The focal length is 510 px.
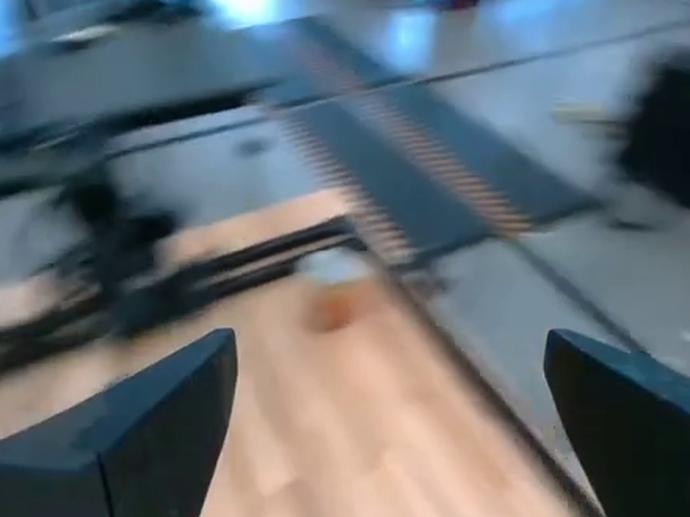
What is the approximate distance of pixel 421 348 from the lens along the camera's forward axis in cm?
72.7

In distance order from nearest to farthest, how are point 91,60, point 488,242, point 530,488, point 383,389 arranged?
1. point 530,488
2. point 383,389
3. point 91,60
4. point 488,242

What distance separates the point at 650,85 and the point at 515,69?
4.709ft

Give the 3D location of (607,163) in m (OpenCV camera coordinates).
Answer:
(1.361, -0.490, 2.627)

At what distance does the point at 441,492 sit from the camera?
576 millimetres

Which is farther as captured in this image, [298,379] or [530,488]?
[298,379]

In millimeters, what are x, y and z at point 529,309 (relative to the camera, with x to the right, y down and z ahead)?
(686, 191, 1895)

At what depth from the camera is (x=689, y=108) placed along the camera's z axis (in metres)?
2.143

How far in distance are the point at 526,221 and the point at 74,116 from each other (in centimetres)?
187.0

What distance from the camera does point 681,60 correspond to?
2.150 meters

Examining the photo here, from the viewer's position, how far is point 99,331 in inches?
29.04

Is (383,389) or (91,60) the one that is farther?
(91,60)

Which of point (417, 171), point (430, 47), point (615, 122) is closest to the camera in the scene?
point (417, 171)

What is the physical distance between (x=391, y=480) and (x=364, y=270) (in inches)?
13.76

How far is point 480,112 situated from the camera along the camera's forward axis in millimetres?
3074

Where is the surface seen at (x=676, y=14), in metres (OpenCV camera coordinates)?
(2.624, -1.926, 3.994)

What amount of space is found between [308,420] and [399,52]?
140.08 inches

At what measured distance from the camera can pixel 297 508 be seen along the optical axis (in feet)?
1.847

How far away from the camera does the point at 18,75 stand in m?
1.114

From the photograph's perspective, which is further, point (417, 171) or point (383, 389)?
point (417, 171)

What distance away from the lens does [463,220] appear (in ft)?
7.500

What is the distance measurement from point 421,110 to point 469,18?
1712 millimetres

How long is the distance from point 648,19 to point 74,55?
14.366 ft
